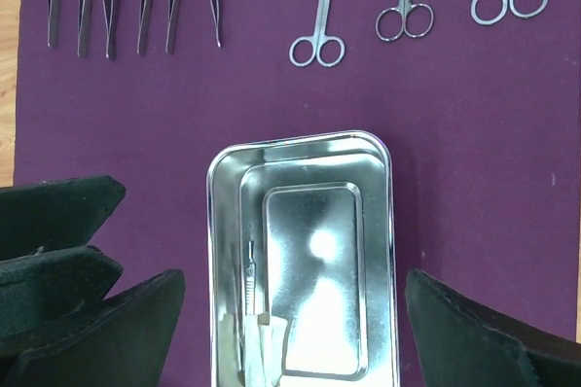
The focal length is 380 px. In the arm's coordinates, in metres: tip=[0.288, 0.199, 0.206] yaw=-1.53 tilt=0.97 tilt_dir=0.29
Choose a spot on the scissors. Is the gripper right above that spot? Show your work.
Scissors: pixel (318, 39)
Going straight down, the gripper lands at: (376, 266)
Gap right in the image ≈ -0.049 m
Gap up in the image ≈ 0.207 m
Image right, in the arm's axes = (cos(yaw), sin(yaw)) = (cos(-1.53), sin(-1.53)) = (0.041, -0.999)
Image up, in the arm's axes = (-sin(yaw), cos(yaw)) = (0.999, 0.041)
Move = gap right × image right + gap up × image up = -0.049 × (0.041, -0.999) + 0.207 × (0.999, 0.041) = (0.205, 0.057) m
New position = tip + move = (0.288, 0.199) + (0.205, 0.057) = (0.493, 0.256) m
Distance to move = √(0.205² + 0.057²) = 0.213 m
Lined up (within 0.02 m)? 0.213 ≥ 0.02, so no
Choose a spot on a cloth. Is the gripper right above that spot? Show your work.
Cloth: pixel (472, 104)
Going straight down, the gripper lands at: (376, 266)
Gap right in the image ≈ 0.079 m
Gap up in the image ≈ 0.131 m
Image right, in the arm's axes = (cos(yaw), sin(yaw)) = (cos(-1.53), sin(-1.53)) = (0.041, -0.999)
Image up, in the arm's axes = (-sin(yaw), cos(yaw)) = (0.999, 0.041)
Move = gap right × image right + gap up × image up = 0.079 × (0.041, -0.999) + 0.131 × (0.999, 0.041) = (0.134, -0.074) m
New position = tip + move = (0.288, 0.199) + (0.134, -0.074) = (0.422, 0.125) m
Distance to move = √(0.134² + (-0.074)²) = 0.153 m
Lined up (within 0.02 m)? 0.153 ≥ 0.02, so no
